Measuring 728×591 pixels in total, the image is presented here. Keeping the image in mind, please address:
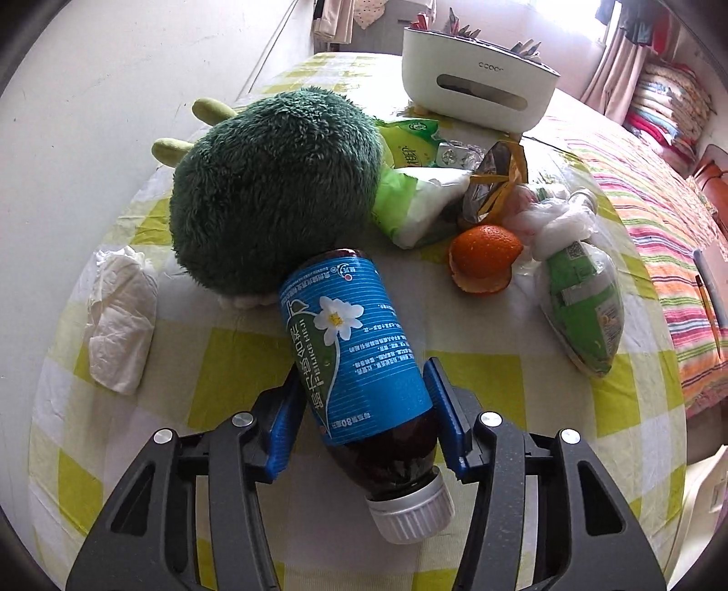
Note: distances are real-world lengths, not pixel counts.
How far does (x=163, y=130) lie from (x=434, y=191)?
1.912 feet

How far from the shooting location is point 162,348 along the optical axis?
12.5cm

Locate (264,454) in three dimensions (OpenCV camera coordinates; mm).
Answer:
(-29, 44, 67)

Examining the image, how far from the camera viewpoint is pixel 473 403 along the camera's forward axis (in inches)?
3.41

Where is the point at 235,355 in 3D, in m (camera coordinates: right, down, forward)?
(-0.066, 0.029, 0.128)

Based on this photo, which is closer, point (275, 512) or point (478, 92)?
point (275, 512)

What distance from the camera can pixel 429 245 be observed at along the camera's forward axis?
0.563 feet

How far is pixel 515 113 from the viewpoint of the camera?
0.251 metres

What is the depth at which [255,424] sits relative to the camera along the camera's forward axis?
74 mm

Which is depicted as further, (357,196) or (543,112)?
(543,112)

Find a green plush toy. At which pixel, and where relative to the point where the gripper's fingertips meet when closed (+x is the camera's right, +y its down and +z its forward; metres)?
(273,187), offset (-0.031, -0.072, -0.044)

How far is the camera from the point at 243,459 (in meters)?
0.061

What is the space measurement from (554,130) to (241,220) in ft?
1.879

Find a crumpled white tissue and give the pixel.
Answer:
[121,318]

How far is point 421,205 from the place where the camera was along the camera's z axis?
0.142 meters

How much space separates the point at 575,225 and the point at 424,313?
99mm

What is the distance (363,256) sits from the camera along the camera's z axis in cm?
10.8

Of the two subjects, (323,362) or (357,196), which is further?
(357,196)

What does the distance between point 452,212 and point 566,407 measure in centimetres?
13.3

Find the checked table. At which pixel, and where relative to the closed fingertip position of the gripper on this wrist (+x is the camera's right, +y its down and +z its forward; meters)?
(478, 378), offset (0.057, 0.005, -0.001)

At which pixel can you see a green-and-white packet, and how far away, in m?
(410, 200), 0.138 m

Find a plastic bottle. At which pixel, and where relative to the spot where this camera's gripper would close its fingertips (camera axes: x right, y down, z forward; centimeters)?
(364, 363), offset (0.0, -1.4, -4.4)

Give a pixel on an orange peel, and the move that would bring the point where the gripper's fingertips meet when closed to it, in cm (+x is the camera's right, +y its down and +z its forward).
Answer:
(482,262), offset (6.2, -5.4, 0.6)
